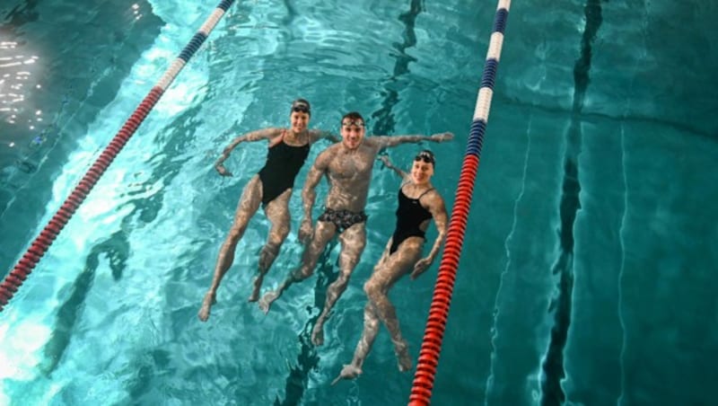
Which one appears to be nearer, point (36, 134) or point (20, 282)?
point (20, 282)

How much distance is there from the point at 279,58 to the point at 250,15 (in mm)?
991

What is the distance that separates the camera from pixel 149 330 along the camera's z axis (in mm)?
3977

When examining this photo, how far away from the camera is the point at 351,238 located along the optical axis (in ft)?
12.4

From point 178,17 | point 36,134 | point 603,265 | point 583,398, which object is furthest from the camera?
point 178,17

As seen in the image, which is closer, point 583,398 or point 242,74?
point 583,398

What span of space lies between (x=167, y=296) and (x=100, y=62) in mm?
3004

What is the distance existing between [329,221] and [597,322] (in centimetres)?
190

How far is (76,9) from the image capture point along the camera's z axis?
21.6ft

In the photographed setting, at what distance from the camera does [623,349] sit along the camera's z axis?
154 inches

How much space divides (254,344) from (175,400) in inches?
21.9

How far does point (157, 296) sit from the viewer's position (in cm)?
417

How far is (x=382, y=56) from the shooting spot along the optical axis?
6031mm

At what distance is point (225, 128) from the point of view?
17.3 ft

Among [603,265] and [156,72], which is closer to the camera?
[603,265]

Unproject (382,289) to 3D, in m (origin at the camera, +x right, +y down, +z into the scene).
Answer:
(0.13, 0.49, 3.48)

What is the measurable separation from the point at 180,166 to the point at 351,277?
1797 mm

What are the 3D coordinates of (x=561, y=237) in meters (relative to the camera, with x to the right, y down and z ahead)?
(1.52, 0.26, 4.64)

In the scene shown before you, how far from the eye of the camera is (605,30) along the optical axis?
6.32 meters

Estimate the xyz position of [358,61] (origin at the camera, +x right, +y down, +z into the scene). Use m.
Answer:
(0.00, -1.36, 5.95)

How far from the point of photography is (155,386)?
12.1 feet

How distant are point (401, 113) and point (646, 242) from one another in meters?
2.24

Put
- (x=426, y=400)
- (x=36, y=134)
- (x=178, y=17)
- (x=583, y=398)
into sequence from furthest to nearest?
(x=178, y=17) > (x=36, y=134) > (x=583, y=398) > (x=426, y=400)
